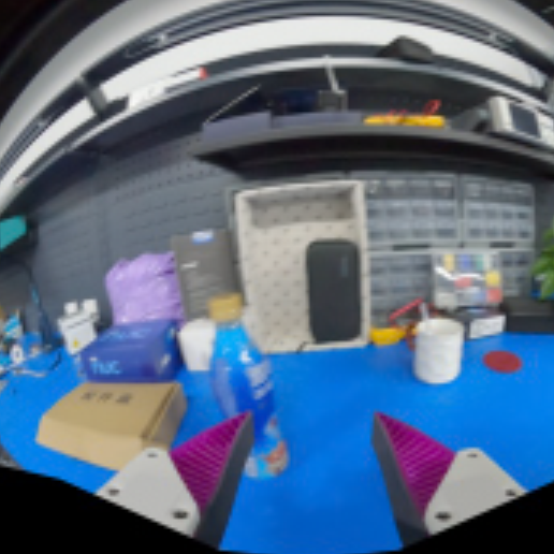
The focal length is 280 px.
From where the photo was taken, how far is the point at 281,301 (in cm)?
65.5

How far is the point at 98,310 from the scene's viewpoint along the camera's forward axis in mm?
983

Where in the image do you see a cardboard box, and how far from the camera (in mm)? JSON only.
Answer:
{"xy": [111, 423], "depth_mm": 304}

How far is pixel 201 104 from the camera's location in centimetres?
65.8

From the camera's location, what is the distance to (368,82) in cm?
57.3

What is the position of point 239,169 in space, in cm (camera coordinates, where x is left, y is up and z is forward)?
(11.1, 30.8, 75.9)

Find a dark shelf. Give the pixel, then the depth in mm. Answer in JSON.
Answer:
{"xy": [352, 140], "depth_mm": 507}

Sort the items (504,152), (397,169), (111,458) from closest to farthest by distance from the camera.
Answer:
(111,458), (504,152), (397,169)

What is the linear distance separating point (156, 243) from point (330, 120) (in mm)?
648

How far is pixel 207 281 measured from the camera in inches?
24.46

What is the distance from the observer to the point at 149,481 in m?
0.068

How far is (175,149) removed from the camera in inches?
31.01

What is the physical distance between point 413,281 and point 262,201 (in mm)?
398

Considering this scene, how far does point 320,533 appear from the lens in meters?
0.186

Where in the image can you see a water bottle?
(246, 368)

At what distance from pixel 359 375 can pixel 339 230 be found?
0.308 metres

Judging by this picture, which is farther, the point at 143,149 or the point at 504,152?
the point at 143,149

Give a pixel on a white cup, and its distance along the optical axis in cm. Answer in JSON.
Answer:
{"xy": [439, 349], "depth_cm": 36.9}

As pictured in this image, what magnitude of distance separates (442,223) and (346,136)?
0.313m

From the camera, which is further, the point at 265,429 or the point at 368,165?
the point at 368,165

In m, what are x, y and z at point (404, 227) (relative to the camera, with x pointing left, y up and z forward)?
(-0.289, 0.121, 0.597)
